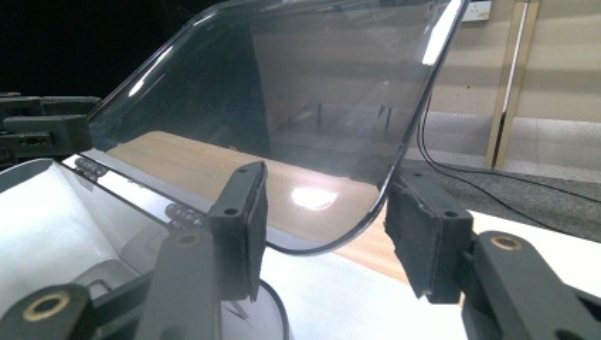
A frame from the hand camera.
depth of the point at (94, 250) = 10.3 inches
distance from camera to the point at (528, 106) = 42.3 inches
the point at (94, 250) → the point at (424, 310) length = 10.4 inches
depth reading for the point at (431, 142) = 59.5 inches
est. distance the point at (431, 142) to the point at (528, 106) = 18.6 inches
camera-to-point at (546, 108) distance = 41.2 inches
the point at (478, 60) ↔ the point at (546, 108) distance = 11.2 inches
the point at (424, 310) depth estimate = 6.7 inches
